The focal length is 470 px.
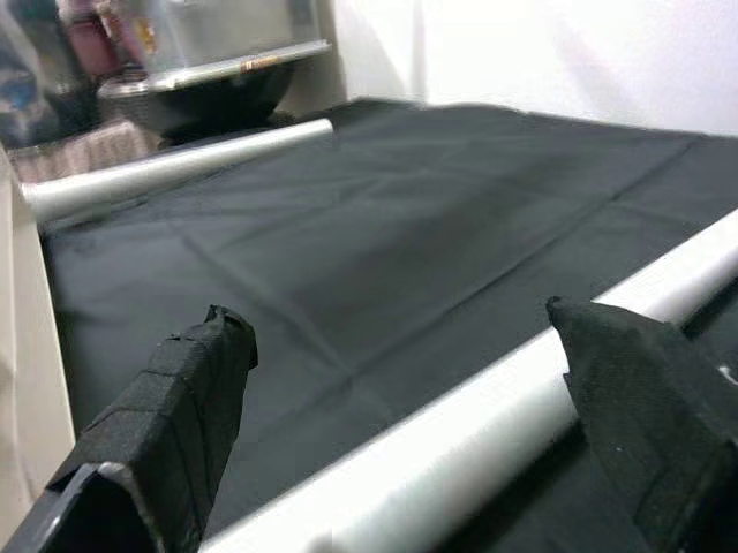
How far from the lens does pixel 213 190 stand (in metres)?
0.524

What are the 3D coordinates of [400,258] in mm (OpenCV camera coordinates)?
(23, -17, 339)

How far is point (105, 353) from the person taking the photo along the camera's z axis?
29.1cm

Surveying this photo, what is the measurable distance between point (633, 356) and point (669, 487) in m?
0.020

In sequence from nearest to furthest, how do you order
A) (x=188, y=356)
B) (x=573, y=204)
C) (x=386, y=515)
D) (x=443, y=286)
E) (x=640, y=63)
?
(x=188, y=356)
(x=386, y=515)
(x=443, y=286)
(x=573, y=204)
(x=640, y=63)

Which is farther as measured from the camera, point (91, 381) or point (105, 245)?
point (105, 245)

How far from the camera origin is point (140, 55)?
0.791m

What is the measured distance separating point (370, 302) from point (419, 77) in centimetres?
60.6

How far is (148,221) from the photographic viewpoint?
18.57 inches

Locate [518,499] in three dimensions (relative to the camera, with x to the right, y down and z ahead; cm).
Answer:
(5.6, 8.1, 17.3)

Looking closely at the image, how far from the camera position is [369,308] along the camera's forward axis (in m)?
0.291

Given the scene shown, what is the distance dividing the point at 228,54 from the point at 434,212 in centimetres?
56.8

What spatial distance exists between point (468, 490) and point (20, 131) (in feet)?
3.524

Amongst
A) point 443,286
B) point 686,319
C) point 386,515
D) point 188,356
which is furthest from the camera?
point 443,286

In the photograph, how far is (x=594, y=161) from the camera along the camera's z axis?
45.2cm

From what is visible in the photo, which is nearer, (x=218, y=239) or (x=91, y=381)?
(x=91, y=381)

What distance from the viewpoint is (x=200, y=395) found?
0.075 metres

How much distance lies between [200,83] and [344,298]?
2.047 feet

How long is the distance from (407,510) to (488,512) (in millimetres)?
37

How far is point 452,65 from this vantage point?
0.713 meters

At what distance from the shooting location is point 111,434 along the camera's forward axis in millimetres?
62

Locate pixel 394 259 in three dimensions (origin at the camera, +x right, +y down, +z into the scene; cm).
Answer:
(1.9, -1.6, 33.9)
